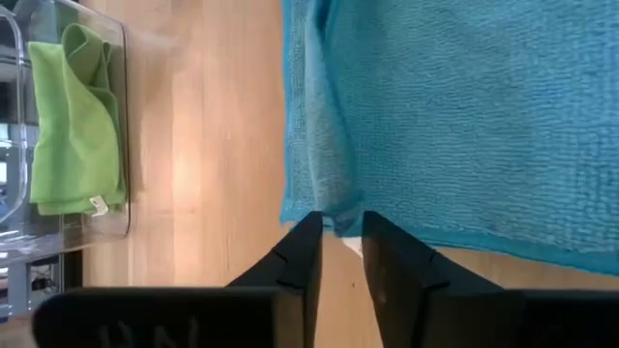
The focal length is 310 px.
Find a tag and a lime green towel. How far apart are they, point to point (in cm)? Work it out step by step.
Tag: pixel (98, 202), depth ≈ 33.3 cm
Lime green towel: pixel (78, 160), depth ≈ 34.9 cm
Difference in the image plane ≈ 5.6 cm
Depth difference = 34.9 − 33.3 = 1.6 cm
Straight-line distance = √(difference in the image plane² + depth difference²) = √(5.6² + 1.6²) = 5.8 cm
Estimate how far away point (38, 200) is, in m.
0.352
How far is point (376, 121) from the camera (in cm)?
14.0
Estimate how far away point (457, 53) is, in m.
0.119
